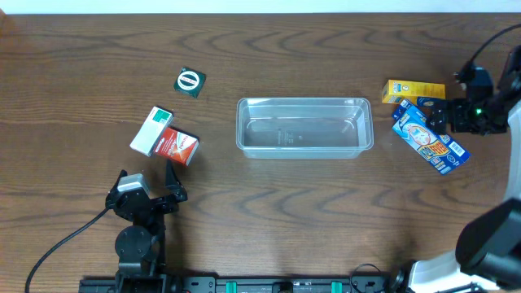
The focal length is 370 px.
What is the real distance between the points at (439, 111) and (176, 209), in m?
0.543
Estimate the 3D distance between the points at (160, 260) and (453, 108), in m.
0.603
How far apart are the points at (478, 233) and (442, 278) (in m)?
0.139
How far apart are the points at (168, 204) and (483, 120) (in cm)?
58.8
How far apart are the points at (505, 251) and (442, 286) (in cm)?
17.7
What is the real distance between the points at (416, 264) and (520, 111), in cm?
32.2
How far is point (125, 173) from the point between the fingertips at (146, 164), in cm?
4.8
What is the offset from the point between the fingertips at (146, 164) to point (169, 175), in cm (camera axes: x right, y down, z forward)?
5.7, 1.8, -4.3
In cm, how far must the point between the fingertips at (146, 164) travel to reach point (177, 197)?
9.6
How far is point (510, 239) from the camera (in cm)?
42.9
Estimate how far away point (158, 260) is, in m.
0.653
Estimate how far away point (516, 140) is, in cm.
50.9
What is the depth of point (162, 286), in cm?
63.5
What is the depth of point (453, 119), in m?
0.694
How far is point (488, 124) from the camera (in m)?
0.651
